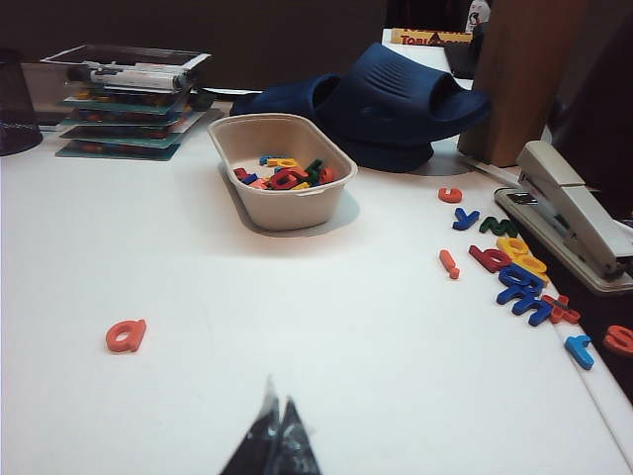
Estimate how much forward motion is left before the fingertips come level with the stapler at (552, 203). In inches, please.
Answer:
Still 11.5 in.
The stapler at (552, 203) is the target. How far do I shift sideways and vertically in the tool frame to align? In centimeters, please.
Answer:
The gripper should go 20.3 cm right and 9.9 cm down.
